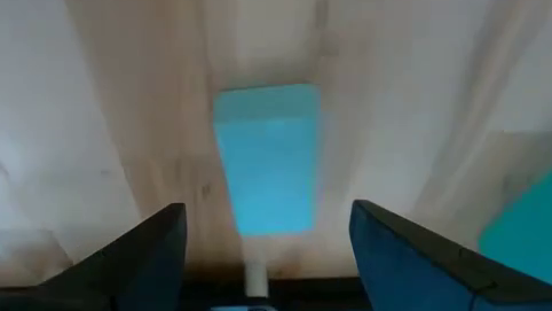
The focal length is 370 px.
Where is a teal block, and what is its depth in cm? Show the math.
Location: (266, 117)
Edge pixels: (222, 162), (316, 157)
Size in pixels = sqrt((316 - 222)**2 + (162 - 157)**2) = 94 px
Actual size ~ 3.1 cm
Distance = focal length * actual size / size in pixels = 370 * 3.1 / 94 = 12.2 cm
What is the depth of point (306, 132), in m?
0.115
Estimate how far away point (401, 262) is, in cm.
7.7
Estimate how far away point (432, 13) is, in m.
0.105
